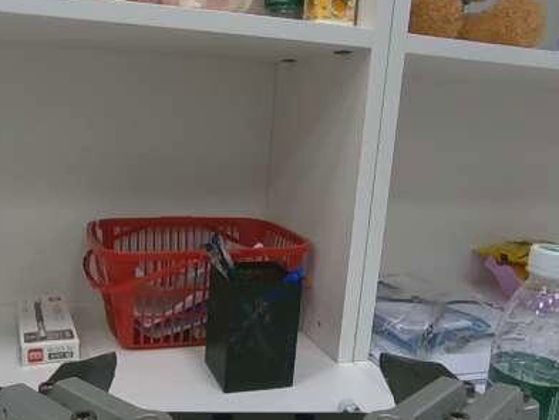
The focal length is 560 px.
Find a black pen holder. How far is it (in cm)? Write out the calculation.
Position in the image: (252, 306)
Edge pixels: (250, 390), (256, 264)
Size in pixels = sqrt((256 - 250)**2 + (390 - 264)**2) = 126 px
True size ~ 12.9 cm
Depth = focal length * true size / size in pixels = 560 * 12.9 / 126 = 57.3 cm
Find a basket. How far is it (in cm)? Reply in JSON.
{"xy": [148, 264], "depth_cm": 57.6}
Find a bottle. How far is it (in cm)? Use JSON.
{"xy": [536, 349], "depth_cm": 40.2}
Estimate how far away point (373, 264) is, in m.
0.589
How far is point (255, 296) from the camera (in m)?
0.523
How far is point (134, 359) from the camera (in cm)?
59.1
